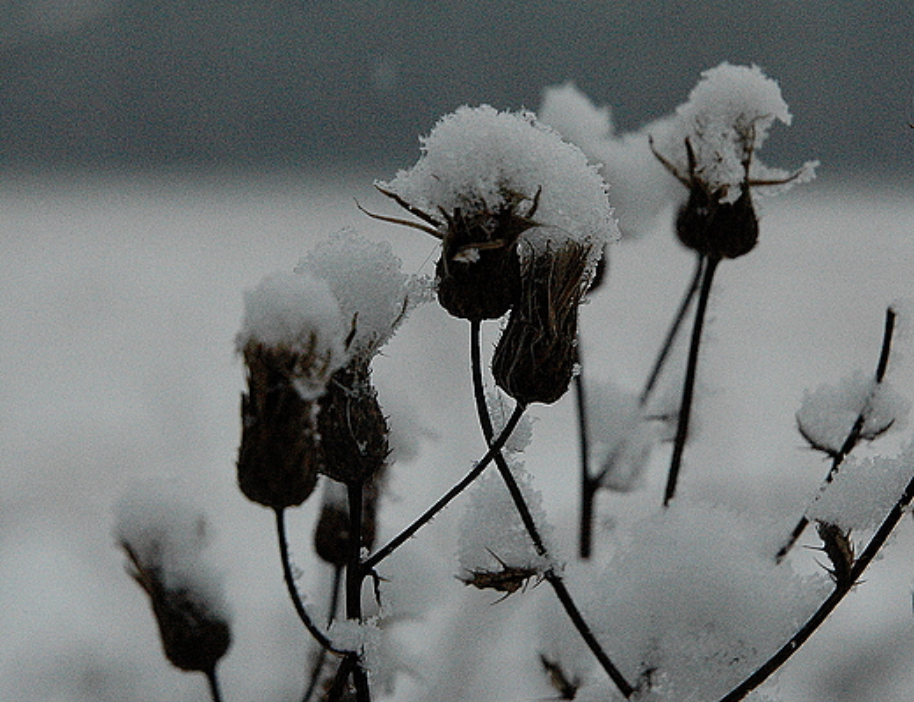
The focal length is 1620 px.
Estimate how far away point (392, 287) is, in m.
0.170
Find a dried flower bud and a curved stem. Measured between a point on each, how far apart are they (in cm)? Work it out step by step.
Dried flower bud: pixel (174, 576), depth ~ 19.9 cm
Curved stem: pixel (851, 433), depth ~ 19.8 cm
Offset in the image plane ~ 8.5 cm
Depth offset = 19.9 - 19.8 = 0.1 cm
Distance = sqrt(offset in the image plane**2 + depth offset**2) = sqrt(8.5**2 + 0.1**2) = 8.5 cm
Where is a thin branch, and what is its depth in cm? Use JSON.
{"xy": [689, 380], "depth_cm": 20.8}
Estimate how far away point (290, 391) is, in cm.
15.9
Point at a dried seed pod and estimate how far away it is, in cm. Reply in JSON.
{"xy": [276, 431], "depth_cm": 16.2}
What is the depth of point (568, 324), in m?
0.174
